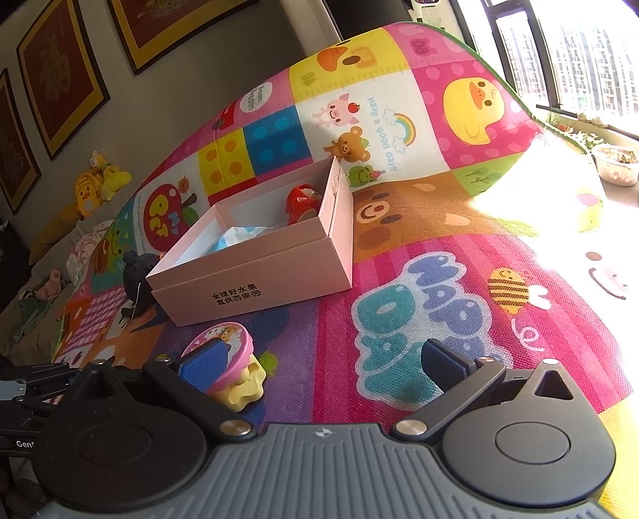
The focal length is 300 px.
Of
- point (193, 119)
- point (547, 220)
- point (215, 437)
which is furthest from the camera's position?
point (193, 119)

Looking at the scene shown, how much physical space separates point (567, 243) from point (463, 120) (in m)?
0.28

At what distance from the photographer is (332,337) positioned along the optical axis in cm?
20.8

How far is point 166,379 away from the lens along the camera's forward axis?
76 millimetres

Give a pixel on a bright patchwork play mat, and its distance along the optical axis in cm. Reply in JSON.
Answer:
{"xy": [439, 248], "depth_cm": 24.1}

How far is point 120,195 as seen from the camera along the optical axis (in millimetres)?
1170

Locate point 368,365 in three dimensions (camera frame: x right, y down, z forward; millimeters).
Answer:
(28, 58, 174)

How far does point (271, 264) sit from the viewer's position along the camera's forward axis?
23.6 cm

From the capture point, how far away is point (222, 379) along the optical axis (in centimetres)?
14.4

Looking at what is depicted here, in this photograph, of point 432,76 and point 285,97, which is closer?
point 432,76

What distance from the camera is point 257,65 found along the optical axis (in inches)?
41.10

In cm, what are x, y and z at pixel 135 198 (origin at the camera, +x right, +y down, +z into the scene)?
(-40.7, -15.6, 54.2)

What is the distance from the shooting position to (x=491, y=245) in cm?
22.7

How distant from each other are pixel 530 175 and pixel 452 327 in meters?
0.32

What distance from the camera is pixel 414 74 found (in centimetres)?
38.8

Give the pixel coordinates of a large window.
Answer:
(579, 56)

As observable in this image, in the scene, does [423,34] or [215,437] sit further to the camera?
[423,34]

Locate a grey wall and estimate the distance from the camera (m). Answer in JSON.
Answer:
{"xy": [223, 75], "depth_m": 1.065}

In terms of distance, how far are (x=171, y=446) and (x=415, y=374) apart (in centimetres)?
13.7

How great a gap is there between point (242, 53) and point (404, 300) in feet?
4.33
